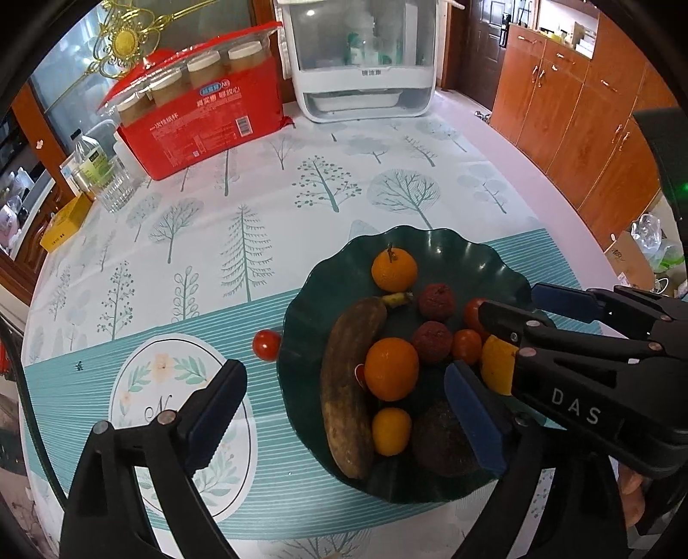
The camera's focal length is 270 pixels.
depth of the surface at (560, 299)
Tell me briefly.
The depth is 12.7 centimetres.
depth of the surface at (341, 152)
Tell me briefly.
The depth is 36.1 centimetres.
depth of the surface at (405, 233)
Tell me briefly.
The depth is 24.7 centimetres.
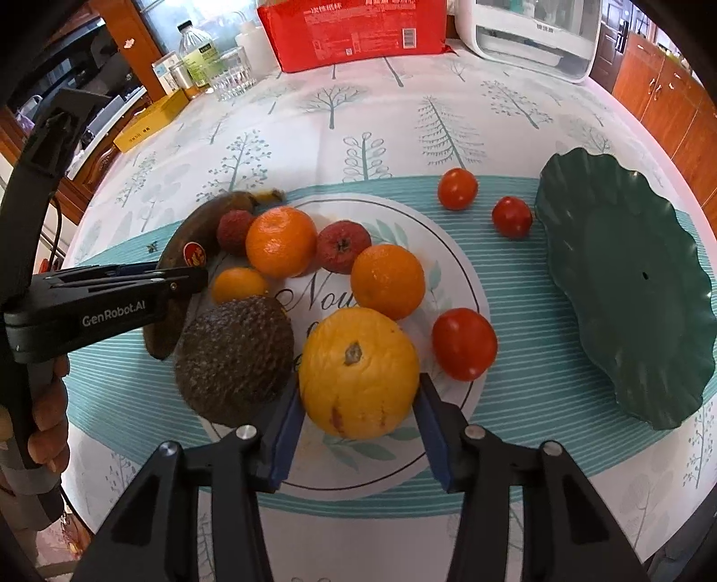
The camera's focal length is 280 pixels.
depth of the surface at (232, 284)
Tell me briefly.
The depth is 14.9 centimetres.
depth of the surface at (268, 484)
Tell me briefly.
The depth is 6.0 centimetres.
depth of the surface at (364, 167)
Tell me briefly.
The depth is 20.3 centimetres.
